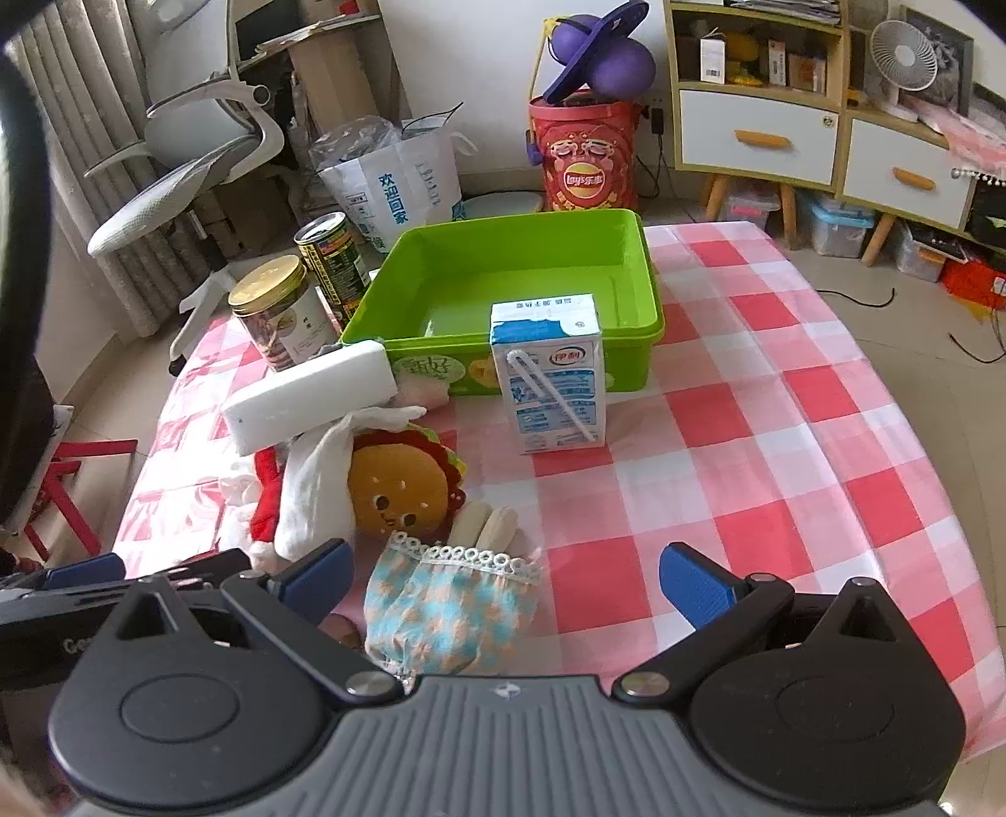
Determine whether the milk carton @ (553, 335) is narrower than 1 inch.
no
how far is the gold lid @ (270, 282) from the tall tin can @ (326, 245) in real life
I get 2.5 inches.
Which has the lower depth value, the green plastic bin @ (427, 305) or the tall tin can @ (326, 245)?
The nearer one is the tall tin can.
